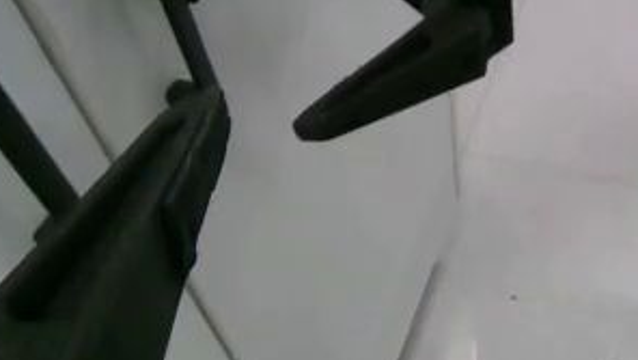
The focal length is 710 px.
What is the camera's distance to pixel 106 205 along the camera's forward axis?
10.6 cm

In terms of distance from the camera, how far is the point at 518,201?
98.3 cm

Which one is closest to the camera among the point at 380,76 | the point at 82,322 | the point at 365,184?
the point at 82,322

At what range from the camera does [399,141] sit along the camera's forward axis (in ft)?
2.14

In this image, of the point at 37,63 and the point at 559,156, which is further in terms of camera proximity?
the point at 559,156

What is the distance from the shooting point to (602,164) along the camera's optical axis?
992mm

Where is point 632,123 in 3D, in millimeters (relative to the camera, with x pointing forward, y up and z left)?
(1022, 85, -478)

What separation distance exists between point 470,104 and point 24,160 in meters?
0.94

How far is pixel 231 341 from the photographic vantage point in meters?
0.43

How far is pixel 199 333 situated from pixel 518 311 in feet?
1.92

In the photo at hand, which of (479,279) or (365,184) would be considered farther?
(479,279)

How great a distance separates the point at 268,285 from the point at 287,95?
0.12 metres

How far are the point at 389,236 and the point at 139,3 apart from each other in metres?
0.38

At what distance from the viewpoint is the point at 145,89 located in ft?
1.09

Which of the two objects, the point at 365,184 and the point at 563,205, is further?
the point at 563,205

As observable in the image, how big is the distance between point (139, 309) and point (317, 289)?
43.4 cm

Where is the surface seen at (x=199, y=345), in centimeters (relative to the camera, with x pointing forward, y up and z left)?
(40.3, -8.9, 6.2)

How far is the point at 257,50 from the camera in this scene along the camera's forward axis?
16.17 inches

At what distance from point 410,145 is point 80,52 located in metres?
0.42

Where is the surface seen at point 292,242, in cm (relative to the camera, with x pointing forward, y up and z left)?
(48.4, -4.1, 1.6)

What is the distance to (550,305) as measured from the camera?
0.88 m

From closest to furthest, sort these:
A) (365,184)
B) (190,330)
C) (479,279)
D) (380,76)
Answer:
(380,76) → (190,330) → (365,184) → (479,279)

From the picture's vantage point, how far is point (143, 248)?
0.10 meters
